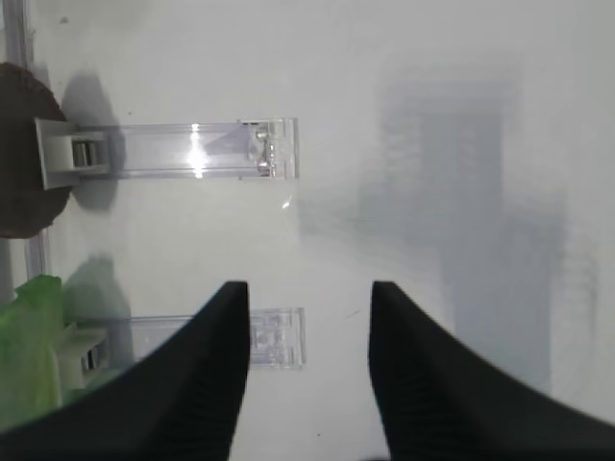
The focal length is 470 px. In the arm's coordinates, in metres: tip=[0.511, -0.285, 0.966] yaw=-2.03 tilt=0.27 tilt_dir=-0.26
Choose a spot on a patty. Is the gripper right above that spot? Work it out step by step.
Patty: pixel (19, 154)
Going straight down, the gripper lands at: (322, 221)
Error right in the picture ~ -0.153 m
Error up in the picture ~ 0.040 m
Picture right, in the arm's axes = (cos(yaw), sin(yaw)) = (cos(-2.03), sin(-2.03)) = (-0.443, -0.896)
Picture up, in the arm's axes = (-sin(yaw), cos(yaw)) = (0.896, -0.443)
Move = error right * picture right + error up * picture up = -0.153 * (-0.443, -0.896) + 0.040 * (0.896, -0.443) = (0.104, 0.119) m
Target = tip + move = (0.511, -0.285) + (0.104, 0.119) = (0.615, -0.166) m
Distance to move = sqrt(0.104**2 + 0.119**2) = 0.158 m
Lined up (within 0.02 m)? 0.158 >= 0.02, so no
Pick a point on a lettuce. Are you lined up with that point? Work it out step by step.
Lettuce: pixel (30, 346)
Going straight down, the gripper lands at: (322, 221)
Error right in the picture ~ -0.151 m
Error up in the picture ~ -0.059 m
Picture right, in the arm's axes = (cos(yaw), sin(yaw)) = (cos(-2.03), sin(-2.03)) = (-0.443, -0.896)
Picture up, in the arm's axes = (-sin(yaw), cos(yaw)) = (0.896, -0.443)
Move = error right * picture right + error up * picture up = -0.151 * (-0.443, -0.896) + (-0.059) * (0.896, -0.443) = (0.014, 0.161) m
Target = tip + move = (0.511, -0.285) + (0.014, 0.161) = (0.525, -0.124) m
Distance to move = sqrt(0.014**2 + 0.161**2) = 0.162 m
Lined up (within 0.02 m)? 0.162 >= 0.02, so no
